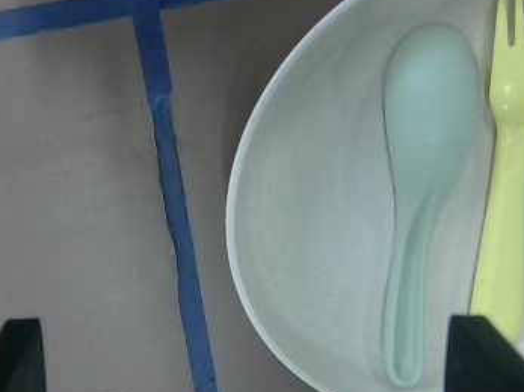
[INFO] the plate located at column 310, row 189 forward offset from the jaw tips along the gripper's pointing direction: 13.0 centimetres
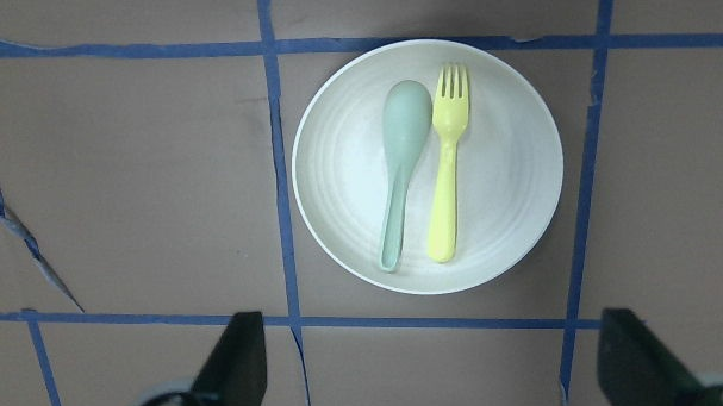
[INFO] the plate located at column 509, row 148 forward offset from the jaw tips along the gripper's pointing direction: 28.1 centimetres
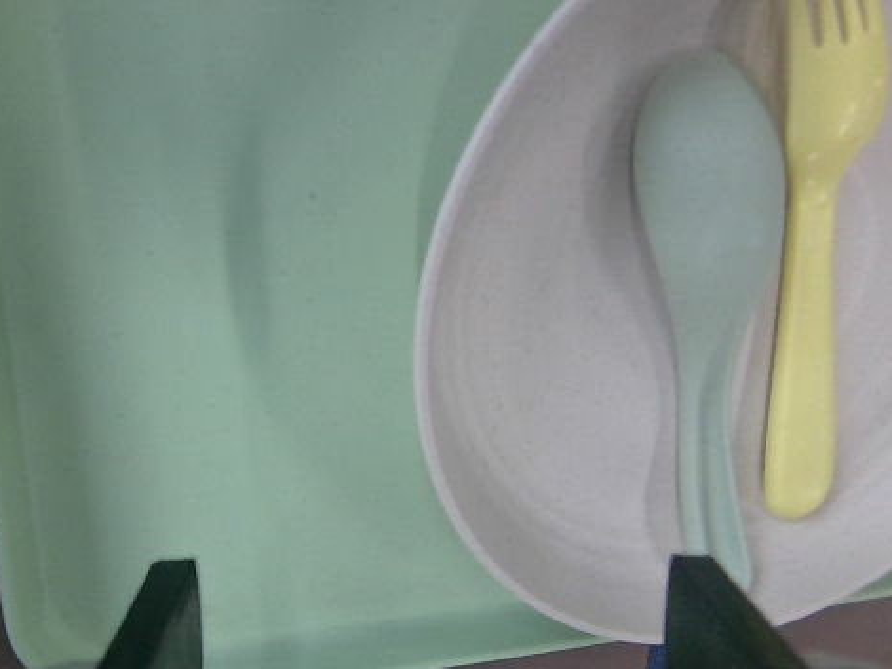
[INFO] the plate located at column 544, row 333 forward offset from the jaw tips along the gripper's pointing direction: 7.7 centimetres
